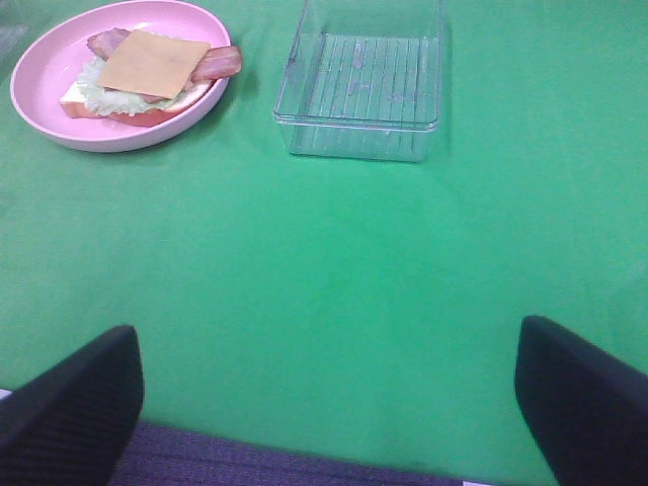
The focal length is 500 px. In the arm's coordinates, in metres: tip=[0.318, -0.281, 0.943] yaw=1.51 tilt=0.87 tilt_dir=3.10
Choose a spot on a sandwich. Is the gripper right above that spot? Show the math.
Sandwich: at (145, 78)
Spot straight below the gripper: (326, 446)
Offset right in the image ≈ -0.152 m
Offset up in the image ≈ 0.291 m
Image right, in the arm's axes = (cos(yaw), sin(yaw)) = (cos(1.51), sin(1.51)) = (0.061, 0.998)
Image up, in the arm's axes = (-sin(yaw), cos(yaw)) = (-0.998, 0.061)
Move = offset right × image right + offset up × image up = -0.152 × (0.061, 0.998) + 0.291 × (-0.998, 0.061) = (-0.300, -0.134) m
New position = tip + move = (0.318, -0.281) + (-0.300, -0.134) = (0.018, -0.415) m
Distance to move = √((-0.300)² + (-0.134)²) = 0.329 m
Lined up (within 0.02 m)? 0.329 ≥ 0.02, so no
